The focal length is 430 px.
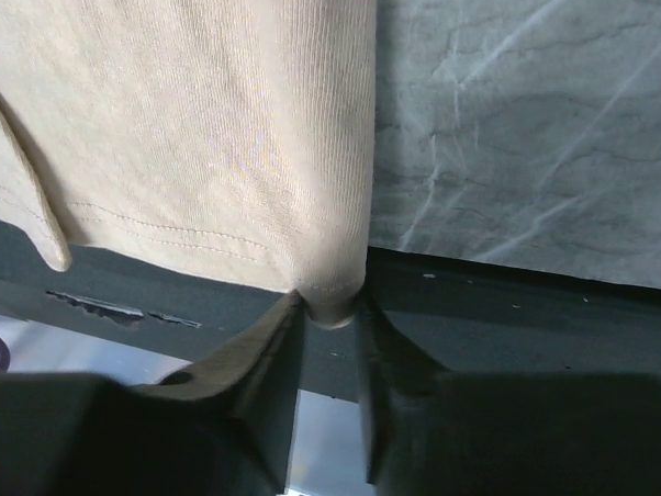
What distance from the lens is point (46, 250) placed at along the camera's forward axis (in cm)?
15.8

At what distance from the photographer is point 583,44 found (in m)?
0.069

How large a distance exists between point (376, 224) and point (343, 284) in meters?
0.021

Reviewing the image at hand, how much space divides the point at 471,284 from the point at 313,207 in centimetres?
5.2

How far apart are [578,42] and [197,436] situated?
82 millimetres

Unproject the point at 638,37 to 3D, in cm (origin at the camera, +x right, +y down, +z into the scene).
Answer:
(4.9, -3.3, 6.6)

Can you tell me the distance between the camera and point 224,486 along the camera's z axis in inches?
2.66

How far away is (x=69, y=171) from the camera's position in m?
0.141

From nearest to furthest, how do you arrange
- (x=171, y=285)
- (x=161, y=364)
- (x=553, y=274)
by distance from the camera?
(x=553, y=274) → (x=171, y=285) → (x=161, y=364)

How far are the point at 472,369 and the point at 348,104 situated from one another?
4.46 inches

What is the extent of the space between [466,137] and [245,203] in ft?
0.208

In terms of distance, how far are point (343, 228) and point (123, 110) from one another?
6.5cm

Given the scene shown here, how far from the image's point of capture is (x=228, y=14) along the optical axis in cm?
8.3

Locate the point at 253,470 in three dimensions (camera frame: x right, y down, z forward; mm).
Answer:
(-14, 40, 77)

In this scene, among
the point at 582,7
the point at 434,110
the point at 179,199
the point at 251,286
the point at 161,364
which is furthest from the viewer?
the point at 161,364

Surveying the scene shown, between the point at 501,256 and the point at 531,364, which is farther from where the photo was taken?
the point at 531,364

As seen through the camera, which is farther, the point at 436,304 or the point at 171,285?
the point at 171,285

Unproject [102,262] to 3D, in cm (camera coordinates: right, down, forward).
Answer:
(-10.0, 0.7, 19.2)

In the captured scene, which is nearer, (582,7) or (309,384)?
(582,7)

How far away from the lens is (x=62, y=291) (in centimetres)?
22.9

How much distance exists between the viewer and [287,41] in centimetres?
7.9

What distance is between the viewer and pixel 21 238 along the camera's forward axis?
20.1 cm

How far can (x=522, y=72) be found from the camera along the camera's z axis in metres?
0.076
